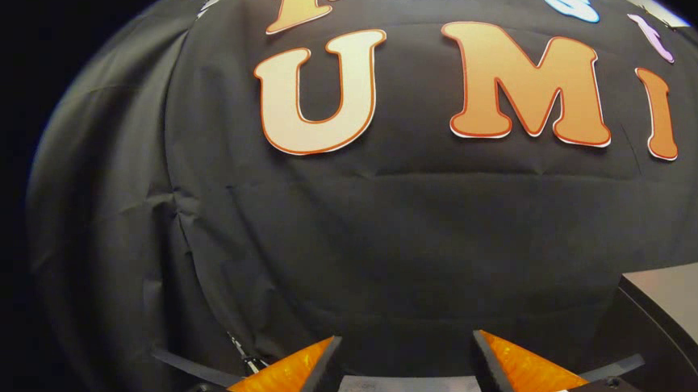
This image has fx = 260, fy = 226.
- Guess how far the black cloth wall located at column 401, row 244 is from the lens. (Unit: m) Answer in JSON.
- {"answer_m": 0.558}
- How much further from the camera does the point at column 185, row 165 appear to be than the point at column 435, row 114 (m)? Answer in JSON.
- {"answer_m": 0.160}
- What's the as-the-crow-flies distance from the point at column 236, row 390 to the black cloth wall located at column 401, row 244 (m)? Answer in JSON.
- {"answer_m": 0.514}
